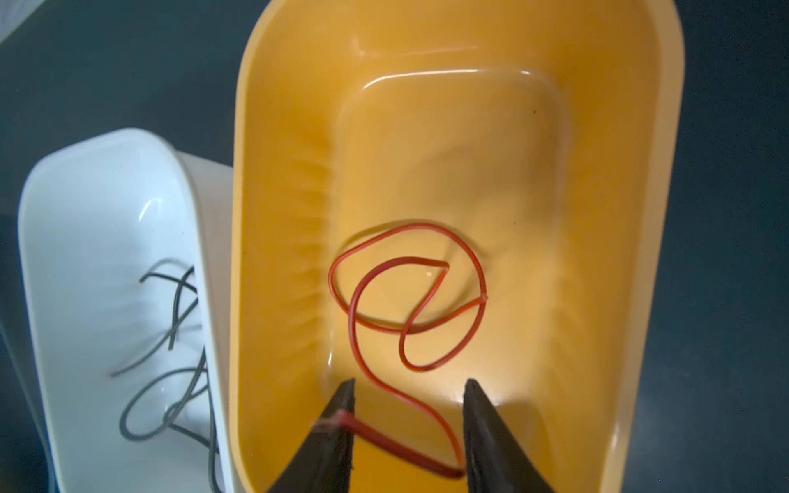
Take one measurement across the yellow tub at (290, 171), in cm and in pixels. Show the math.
Physical size ≈ 16.1 cm
Edge pixels: (233, 246), (659, 246)
Size in the image = 659 - 233 = 426 px
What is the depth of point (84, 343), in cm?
20.4
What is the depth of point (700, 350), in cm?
13.2
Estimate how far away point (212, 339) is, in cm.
13.7
